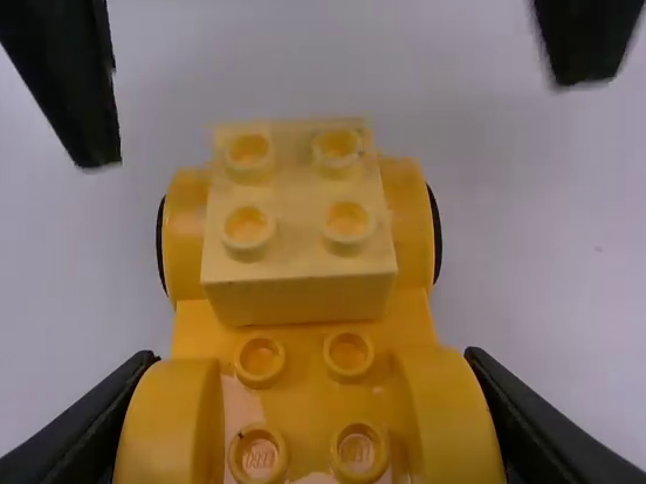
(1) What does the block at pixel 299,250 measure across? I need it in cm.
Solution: Around 3 cm across.
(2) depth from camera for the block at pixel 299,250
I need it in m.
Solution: 0.08 m or so.
